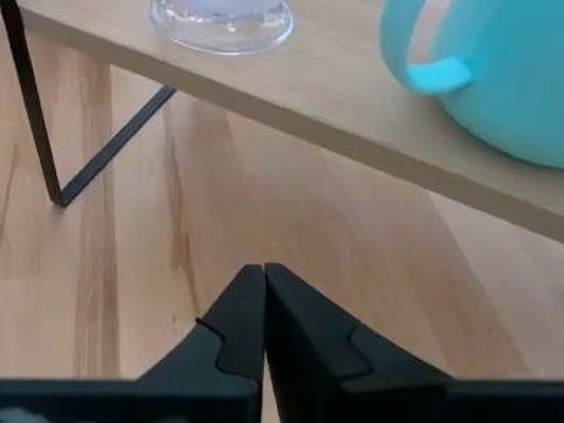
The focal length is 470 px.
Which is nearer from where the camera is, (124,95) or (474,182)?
(474,182)

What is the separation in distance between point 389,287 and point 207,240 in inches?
4.82

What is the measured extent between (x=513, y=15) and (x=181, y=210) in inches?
9.01

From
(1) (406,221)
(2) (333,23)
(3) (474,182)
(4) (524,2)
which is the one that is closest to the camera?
(4) (524,2)

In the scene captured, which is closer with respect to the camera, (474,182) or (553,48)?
(553,48)

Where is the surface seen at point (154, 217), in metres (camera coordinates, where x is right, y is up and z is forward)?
(-0.088, -0.004, 0.310)

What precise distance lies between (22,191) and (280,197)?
0.184 meters

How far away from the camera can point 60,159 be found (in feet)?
1.064

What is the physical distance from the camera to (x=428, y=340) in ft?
0.967

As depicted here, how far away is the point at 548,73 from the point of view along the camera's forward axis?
148 millimetres

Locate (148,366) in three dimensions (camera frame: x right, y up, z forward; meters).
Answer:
(-0.074, -0.086, 0.249)

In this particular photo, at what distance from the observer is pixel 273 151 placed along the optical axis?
1.218 ft

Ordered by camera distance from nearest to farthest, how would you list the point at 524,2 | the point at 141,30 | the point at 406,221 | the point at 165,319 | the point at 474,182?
the point at 524,2, the point at 474,182, the point at 141,30, the point at 165,319, the point at 406,221

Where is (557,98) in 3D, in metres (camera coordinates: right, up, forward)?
(0.082, 0.034, 0.152)

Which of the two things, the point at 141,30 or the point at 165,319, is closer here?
the point at 141,30

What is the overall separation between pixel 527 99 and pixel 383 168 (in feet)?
0.160

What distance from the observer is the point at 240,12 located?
0.188 meters

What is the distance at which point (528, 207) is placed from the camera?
0.170m

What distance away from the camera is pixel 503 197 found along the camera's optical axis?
170 millimetres

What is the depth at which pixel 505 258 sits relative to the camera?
348 millimetres

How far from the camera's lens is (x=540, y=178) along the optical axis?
0.177 meters

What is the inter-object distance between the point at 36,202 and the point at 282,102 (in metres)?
0.209

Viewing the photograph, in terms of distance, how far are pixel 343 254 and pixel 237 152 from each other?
0.374 feet
